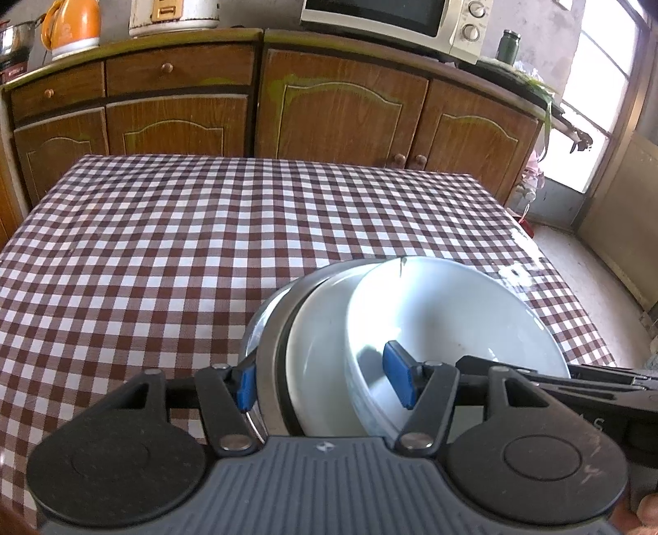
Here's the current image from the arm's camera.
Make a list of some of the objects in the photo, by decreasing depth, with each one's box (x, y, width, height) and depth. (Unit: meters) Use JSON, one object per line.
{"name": "wooden cabinet", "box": [408, 80, 131, 123], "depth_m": 0.663}
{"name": "wooden cabinet", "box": [107, 95, 141, 61], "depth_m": 0.607}
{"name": "wooden cabinet", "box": [255, 49, 173, 118], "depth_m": 0.602}
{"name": "green onion", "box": [479, 58, 78, 103], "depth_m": 0.560}

